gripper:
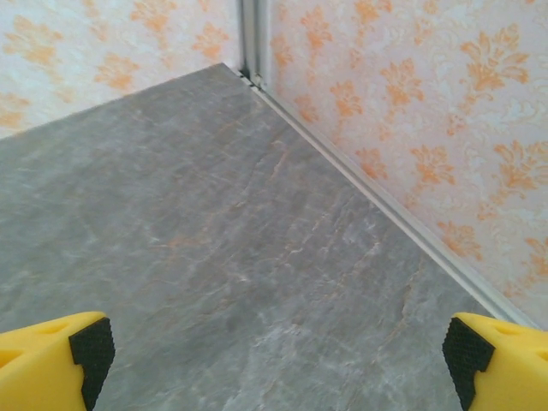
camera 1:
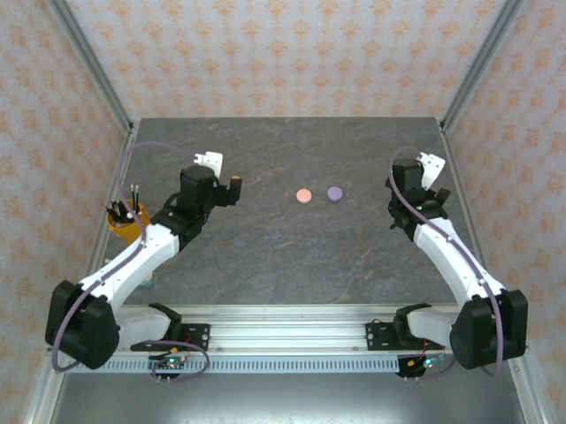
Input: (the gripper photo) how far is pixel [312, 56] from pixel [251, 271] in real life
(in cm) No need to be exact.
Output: 30
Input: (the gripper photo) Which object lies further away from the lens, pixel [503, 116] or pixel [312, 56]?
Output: pixel [312, 56]
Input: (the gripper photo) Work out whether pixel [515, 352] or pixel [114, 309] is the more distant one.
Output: pixel [114, 309]
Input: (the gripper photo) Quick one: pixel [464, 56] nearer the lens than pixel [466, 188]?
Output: yes
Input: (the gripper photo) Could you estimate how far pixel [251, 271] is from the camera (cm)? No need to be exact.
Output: 32
